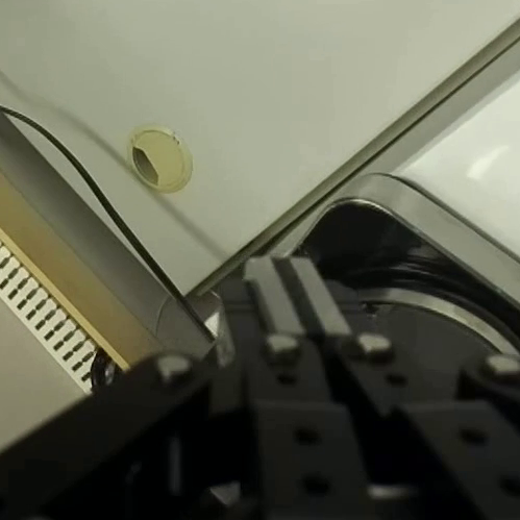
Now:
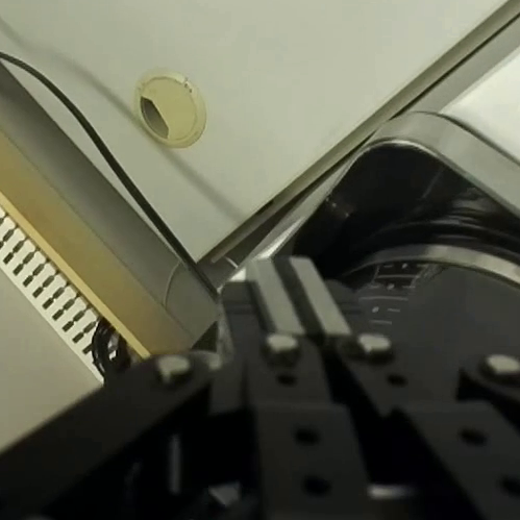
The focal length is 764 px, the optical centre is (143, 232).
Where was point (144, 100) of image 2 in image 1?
[136, 150]
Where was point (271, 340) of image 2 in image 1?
on the gripper
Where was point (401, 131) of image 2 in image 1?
[360, 192]
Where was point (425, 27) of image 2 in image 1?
[386, 91]
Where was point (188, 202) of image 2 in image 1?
[177, 243]
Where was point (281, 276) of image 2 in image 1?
on the gripper
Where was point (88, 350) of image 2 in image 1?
[86, 380]
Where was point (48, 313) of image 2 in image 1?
[50, 346]
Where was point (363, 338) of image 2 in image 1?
on the gripper
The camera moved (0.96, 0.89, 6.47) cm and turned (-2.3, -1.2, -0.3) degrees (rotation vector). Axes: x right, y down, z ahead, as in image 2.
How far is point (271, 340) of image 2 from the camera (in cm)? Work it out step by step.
Match in image 1: it moves with the camera, so can't triangulate
Depth by eye ≈ 13.1 cm
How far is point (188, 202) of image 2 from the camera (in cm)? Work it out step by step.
Match in image 1: (177, 243)
Lens distortion: small
Without the rotation = (177, 243) rotated by (2.3, 1.2, 0.3) degrees = (193, 213)
Shift in y = 213 - 202 = 11 px
Pixels from centre = 213 - 232 = -19 px
Depth = (focal length × move down - pixels from centre × move ahead) / shift = (764 × 0.89 - (-19) × 6.47) / 11 = (679.96 - (-122.93)) / 11 = 802.89 / 11 = 73.0 cm
